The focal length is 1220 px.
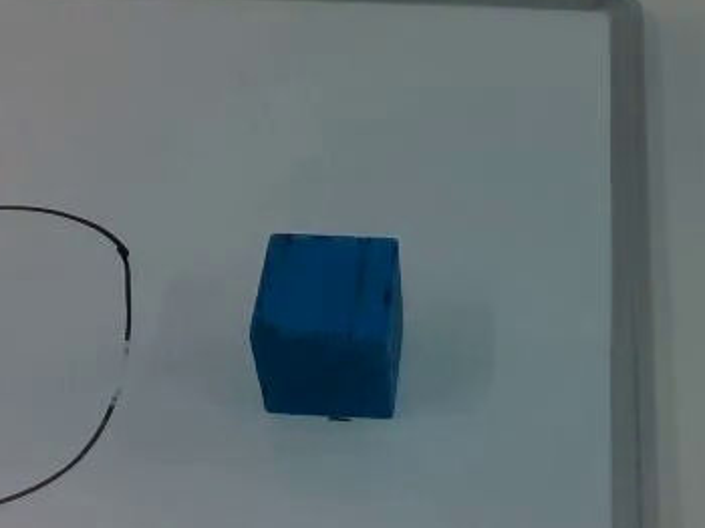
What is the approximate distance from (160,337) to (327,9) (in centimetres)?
22.9

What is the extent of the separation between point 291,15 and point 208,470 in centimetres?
28.4

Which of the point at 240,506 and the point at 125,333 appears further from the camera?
the point at 125,333

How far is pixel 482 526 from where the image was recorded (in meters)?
0.436

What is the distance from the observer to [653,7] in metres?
0.652

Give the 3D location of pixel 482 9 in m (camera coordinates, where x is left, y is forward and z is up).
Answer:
(-0.068, 0.649, 0.133)

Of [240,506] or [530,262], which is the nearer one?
[240,506]

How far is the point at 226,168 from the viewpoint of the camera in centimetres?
57.9

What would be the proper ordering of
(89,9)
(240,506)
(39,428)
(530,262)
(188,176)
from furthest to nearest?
(89,9), (188,176), (530,262), (39,428), (240,506)

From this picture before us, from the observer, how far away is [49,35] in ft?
2.156

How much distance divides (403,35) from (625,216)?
0.166 m

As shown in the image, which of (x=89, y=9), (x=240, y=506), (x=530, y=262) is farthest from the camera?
(x=89, y=9)

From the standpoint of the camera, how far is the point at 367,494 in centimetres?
45.0

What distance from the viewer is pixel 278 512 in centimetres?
44.8

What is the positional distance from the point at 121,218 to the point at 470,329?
16.8 centimetres

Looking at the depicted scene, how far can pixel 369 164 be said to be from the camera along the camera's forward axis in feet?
1.883

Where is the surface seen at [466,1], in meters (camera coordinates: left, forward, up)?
(-0.060, 0.655, 0.138)

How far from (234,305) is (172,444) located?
72 millimetres

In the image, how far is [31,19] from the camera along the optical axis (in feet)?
2.191

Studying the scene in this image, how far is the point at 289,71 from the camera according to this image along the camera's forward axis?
624 mm

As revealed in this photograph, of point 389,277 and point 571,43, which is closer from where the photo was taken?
point 389,277

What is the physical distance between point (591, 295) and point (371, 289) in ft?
0.366

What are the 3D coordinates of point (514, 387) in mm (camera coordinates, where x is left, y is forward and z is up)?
(-64, 479, -49)
